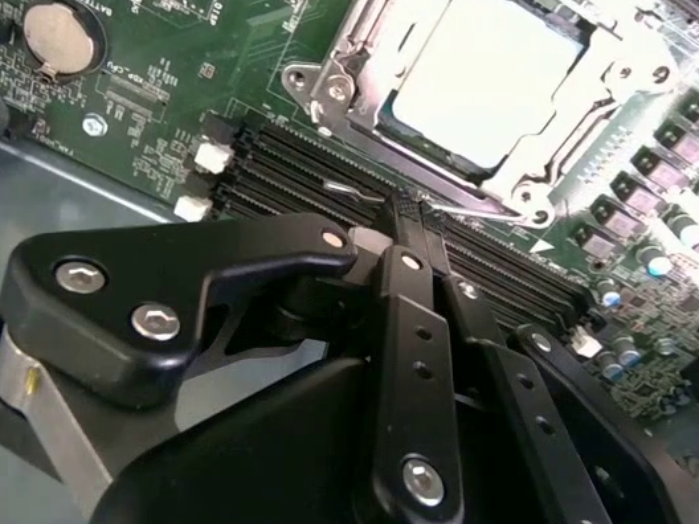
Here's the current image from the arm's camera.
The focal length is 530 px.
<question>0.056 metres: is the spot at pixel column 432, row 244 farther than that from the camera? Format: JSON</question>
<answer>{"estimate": true}</answer>
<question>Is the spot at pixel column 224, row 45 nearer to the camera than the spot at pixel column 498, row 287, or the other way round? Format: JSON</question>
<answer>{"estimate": "spot at pixel column 224, row 45"}</answer>
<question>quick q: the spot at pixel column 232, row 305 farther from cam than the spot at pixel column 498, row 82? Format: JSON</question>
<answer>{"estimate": false}</answer>
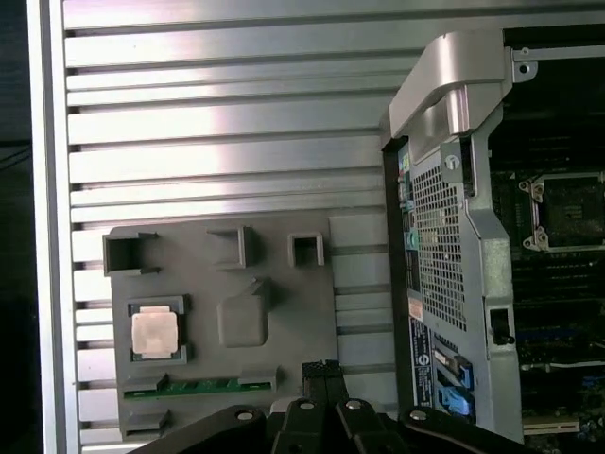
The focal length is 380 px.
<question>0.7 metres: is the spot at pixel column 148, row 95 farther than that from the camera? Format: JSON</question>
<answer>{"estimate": false}</answer>
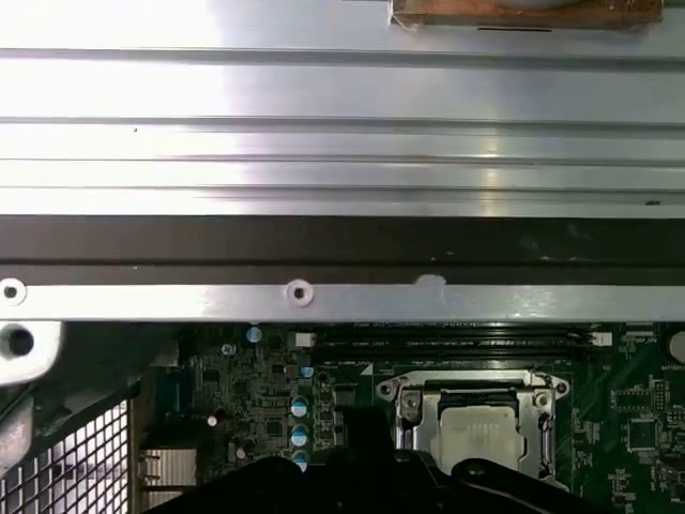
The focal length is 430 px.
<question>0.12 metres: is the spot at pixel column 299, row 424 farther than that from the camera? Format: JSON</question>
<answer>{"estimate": true}</answer>
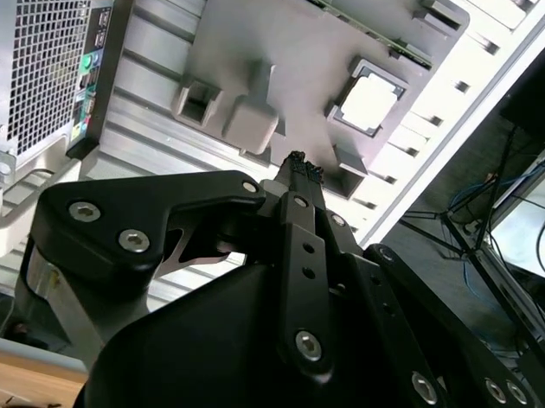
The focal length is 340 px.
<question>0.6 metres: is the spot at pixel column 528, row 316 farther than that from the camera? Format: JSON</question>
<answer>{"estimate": true}</answer>
